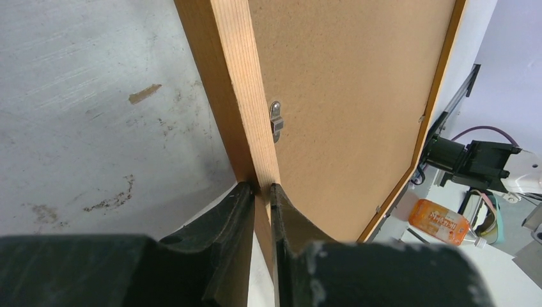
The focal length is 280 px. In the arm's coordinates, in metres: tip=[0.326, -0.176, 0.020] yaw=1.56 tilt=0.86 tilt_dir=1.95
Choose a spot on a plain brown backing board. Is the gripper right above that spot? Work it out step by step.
Plain brown backing board: pixel (349, 52)
Going straight down, the gripper lands at: (259, 188)
Error right in the picture ≈ 0.095 m
Error up in the picture ≈ 0.052 m
Picture right, in the arm's axes = (cos(yaw), sin(yaw)) = (cos(1.56), sin(1.56)) = (0.011, 1.000)
Picture up, in the arm's axes = (-sin(yaw), cos(yaw)) = (-1.000, 0.011)
Move = error right × picture right + error up × picture up = 0.095 × (0.011, 1.000) + 0.052 × (-1.000, 0.011) = (-0.051, 0.096) m
Goal = tip + move = (0.326, -0.176) + (-0.051, 0.096) = (0.275, -0.080) m
Length of the move = √((-0.051)² + 0.096²) = 0.109 m
Lined up (within 0.02 m)? 0.109 ≥ 0.02, so no
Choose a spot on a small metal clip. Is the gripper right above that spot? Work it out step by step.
Small metal clip: pixel (277, 121)
Going straight down, the gripper lands at: (259, 188)
Error right in the picture ≈ 0.024 m
Error up in the picture ≈ 0.028 m
Picture right, in the arm's axes = (cos(yaw), sin(yaw)) = (cos(1.56), sin(1.56)) = (0.011, 1.000)
Picture up, in the arm's axes = (-sin(yaw), cos(yaw)) = (-1.000, 0.011)
Move = error right × picture right + error up × picture up = 0.024 × (0.011, 1.000) + 0.028 × (-1.000, 0.011) = (-0.028, 0.024) m
Goal = tip + move = (0.326, -0.176) + (-0.028, 0.024) = (0.298, -0.152) m
Length of the move = √((-0.028)² + 0.024²) = 0.037 m
Lined up (within 0.02 m)? 0.037 ≥ 0.02, so no
